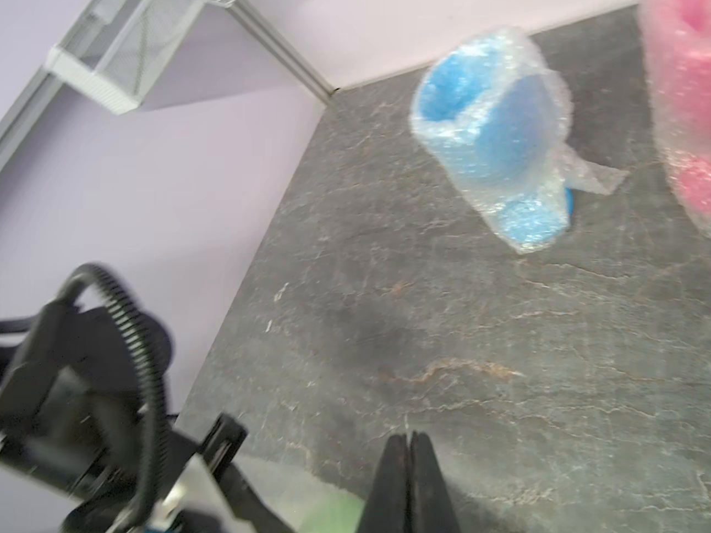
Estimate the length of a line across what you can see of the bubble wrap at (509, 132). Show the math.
Real span ≈ 17.4 cm
Opposite edges: (446, 55), (572, 210)
Apparent span = √((572 − 446)² + (210 − 55)²) = 200 px
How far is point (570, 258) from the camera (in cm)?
34.3
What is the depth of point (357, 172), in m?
0.63
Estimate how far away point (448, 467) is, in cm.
33.1
